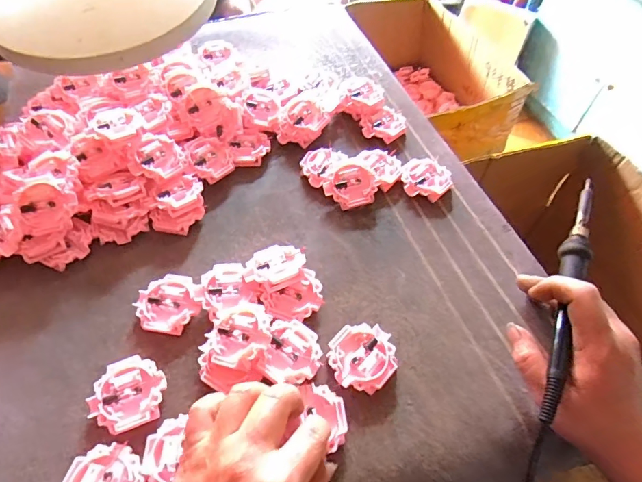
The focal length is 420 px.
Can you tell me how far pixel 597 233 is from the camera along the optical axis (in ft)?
2.53

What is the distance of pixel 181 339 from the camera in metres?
0.36

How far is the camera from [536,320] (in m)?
0.37

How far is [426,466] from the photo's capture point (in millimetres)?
305

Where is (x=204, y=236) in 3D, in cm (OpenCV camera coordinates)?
(-11.6, -0.4, 42.4)

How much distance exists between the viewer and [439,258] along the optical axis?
16.19 inches

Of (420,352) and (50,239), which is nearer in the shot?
(420,352)

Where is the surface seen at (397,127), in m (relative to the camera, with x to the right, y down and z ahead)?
(0.091, -0.137, 0.508)

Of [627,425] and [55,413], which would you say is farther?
[55,413]

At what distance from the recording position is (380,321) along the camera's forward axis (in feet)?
1.21

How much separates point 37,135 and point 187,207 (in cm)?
17.9

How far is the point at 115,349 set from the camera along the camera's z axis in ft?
1.16

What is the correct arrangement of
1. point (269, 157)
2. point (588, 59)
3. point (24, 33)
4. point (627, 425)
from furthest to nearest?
point (588, 59), point (269, 157), point (627, 425), point (24, 33)

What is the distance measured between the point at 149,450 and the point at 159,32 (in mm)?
270

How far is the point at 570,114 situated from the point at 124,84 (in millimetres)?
1394

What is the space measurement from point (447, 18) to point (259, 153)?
788 mm

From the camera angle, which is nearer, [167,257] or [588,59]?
[167,257]

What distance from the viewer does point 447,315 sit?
375 millimetres

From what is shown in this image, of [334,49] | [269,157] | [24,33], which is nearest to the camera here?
[24,33]

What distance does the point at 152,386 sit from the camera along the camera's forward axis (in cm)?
32.8

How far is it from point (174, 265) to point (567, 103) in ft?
4.66

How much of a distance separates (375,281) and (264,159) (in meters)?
0.19

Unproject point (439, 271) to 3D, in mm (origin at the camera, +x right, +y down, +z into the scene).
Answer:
(113, 29, 402)
